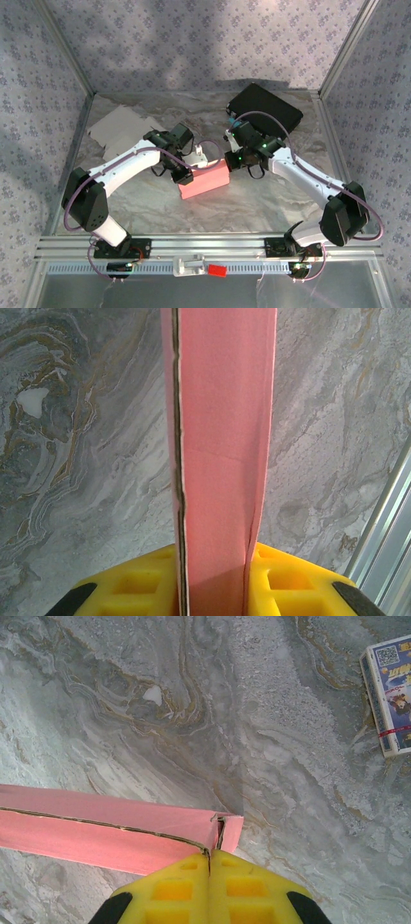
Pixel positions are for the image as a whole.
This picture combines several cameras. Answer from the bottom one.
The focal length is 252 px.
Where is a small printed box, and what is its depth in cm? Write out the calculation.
Location: (390, 694)
Edge pixels: (385, 642), (385, 757)
Apparent span = 757 − 642 = 115 px
Physical span ≈ 9.0 cm
Depth = focal length × physical span / apparent span = 252 × 9.0 / 115 = 19.7 cm
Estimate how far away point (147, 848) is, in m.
0.089
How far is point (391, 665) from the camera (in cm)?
19.1
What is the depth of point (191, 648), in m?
0.245
